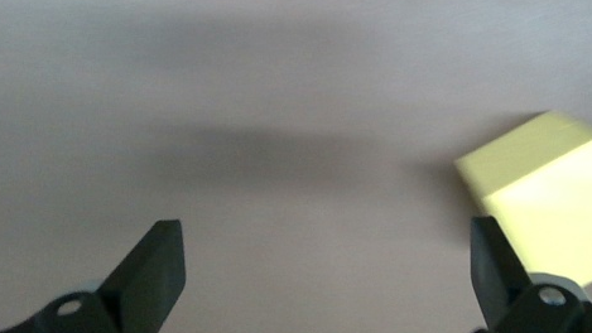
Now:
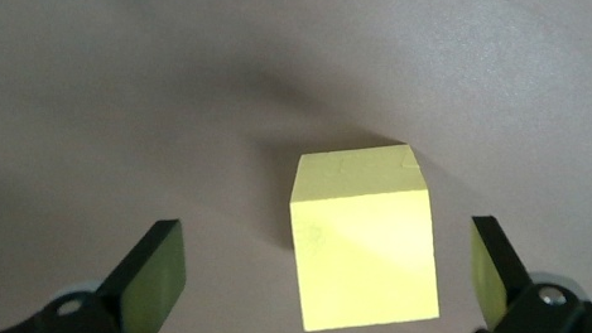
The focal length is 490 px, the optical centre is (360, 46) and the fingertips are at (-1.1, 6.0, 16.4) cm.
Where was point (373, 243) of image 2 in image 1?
[571, 202]
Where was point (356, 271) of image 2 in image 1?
[567, 232]
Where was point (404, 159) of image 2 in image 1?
[556, 123]
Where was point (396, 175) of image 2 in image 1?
[559, 139]
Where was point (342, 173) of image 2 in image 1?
[508, 157]
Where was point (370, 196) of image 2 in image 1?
[546, 165]
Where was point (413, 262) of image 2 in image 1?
out of view
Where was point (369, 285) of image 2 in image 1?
[583, 240]
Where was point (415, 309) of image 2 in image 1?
out of view
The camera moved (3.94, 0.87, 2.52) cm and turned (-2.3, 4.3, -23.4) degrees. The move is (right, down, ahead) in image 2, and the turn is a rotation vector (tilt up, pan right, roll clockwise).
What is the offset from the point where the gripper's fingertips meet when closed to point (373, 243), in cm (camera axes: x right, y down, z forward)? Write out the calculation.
Match in image 1: (571, 202)
Lens distortion: small
Corrected for the turn = (571, 202) rotated by (2.3, -4.3, 23.4) degrees = (455, 238)
Parallax in x = 455 - 373 = 82 px
Pixels from centre = 455 - 360 = 95 px
Depth = (focal length · move right - pixels from centre · move ahead) / parallax = (490 · 3.94 - 95 · 2.52) / 82 = (1930.6 - 239.4) / 82 = 1691.2 / 82 = 20.6 cm
Right of the camera = (x - centre x) · depth / focal length = (373 - 360) · 20.6 / 490 = 0.5 cm
Down from the camera = (y - centre y) · depth / focal length = (243 - 46) · 20.6 / 490 = 8.3 cm
Offset = (right, down, depth) - fingertips = (0.5, 8.3, 20.6) - (-1.1, 6.0, 16.4) = (1.6, 2.3, 4.2) cm
Between the fingers? no
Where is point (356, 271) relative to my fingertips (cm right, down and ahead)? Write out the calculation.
Match in image 1: (567, 232)
Lens distortion: small
Corrected for the turn = (567, 232) rotated by (2.3, -4.3, 23.4) degrees = (440, 263)
Parallax in x = 440 - 356 = 84 px
Pixels from centre = 440 - 360 = 80 px
Depth = (focal length · move right - pixels from centre · move ahead) / parallax = (490 · 3.94 - 80 · 2.52) / 84 = (1930.6 - 201.6) / 84 = 1729 / 84 = 20.6 cm
Right of the camera = (x - centre x) · depth / focal length = (356 - 360) · 20.6 / 490 = -0.2 cm
Down from the camera = (y - centre y) · depth / focal length = (271 - 46) · 20.6 / 490 = 9.5 cm
Offset = (right, down, depth) - fingertips = (-0.2, 9.5, 20.6) - (-1.1, 6.0, 16.4) = (0.9, 3.5, 4.2) cm
Between the fingers? no
